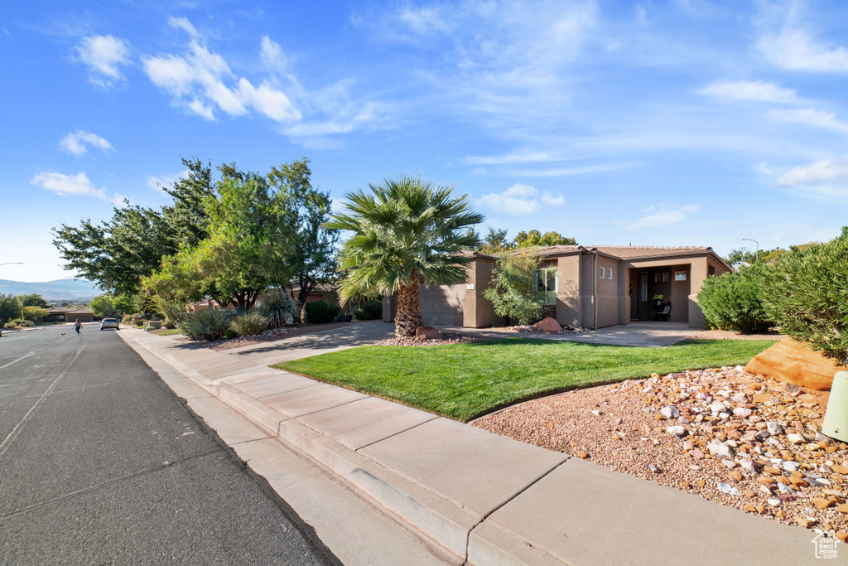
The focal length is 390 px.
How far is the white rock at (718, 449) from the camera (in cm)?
355.7
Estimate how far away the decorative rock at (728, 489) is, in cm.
307.2
